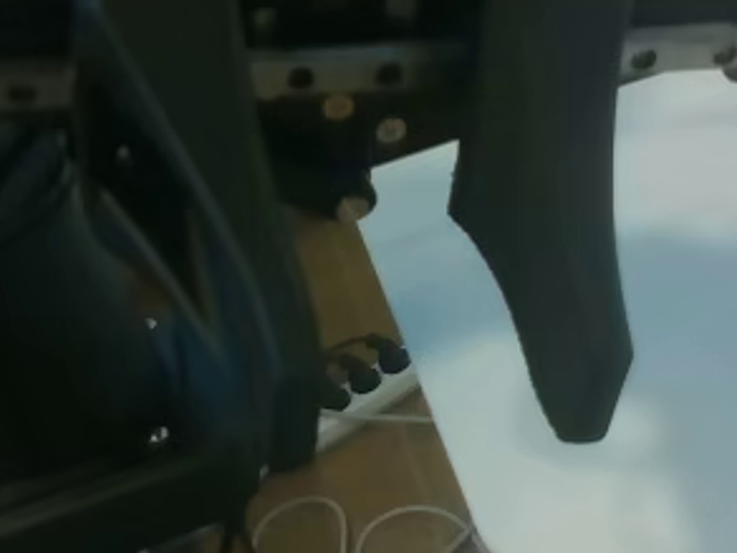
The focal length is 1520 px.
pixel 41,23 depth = 0.237 metres
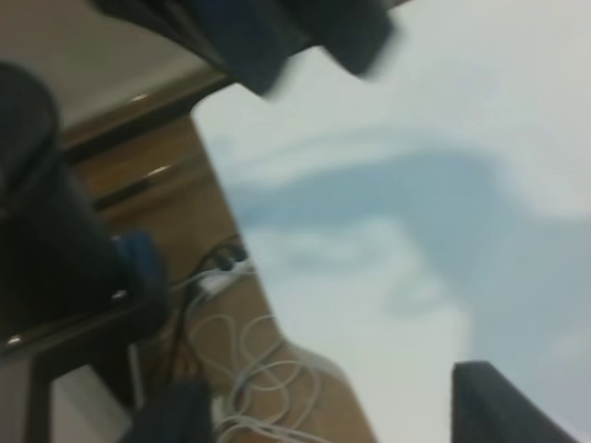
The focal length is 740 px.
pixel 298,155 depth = 0.650 metres
